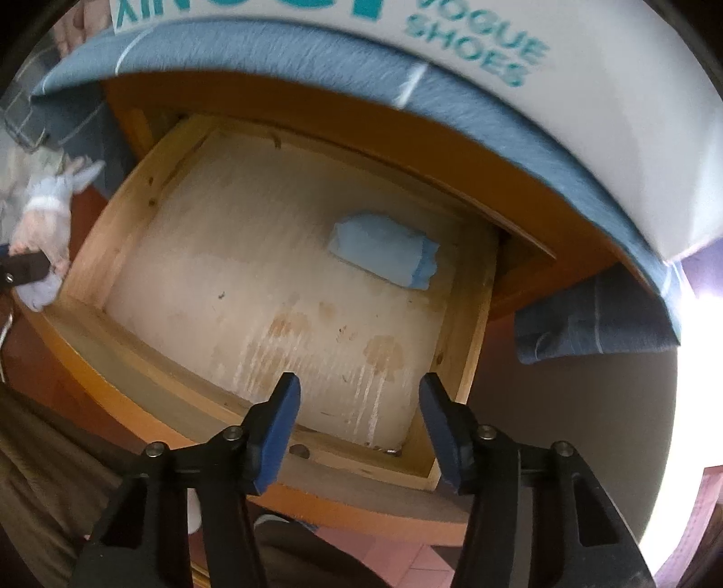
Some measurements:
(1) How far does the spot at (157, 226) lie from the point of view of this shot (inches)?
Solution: 9.1in, roughly.
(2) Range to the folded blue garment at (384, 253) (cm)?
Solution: 23.3cm.
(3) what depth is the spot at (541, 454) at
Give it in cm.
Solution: Its depth is about 6.5cm.
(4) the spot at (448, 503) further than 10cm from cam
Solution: Yes.
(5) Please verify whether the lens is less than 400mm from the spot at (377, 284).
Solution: Yes.
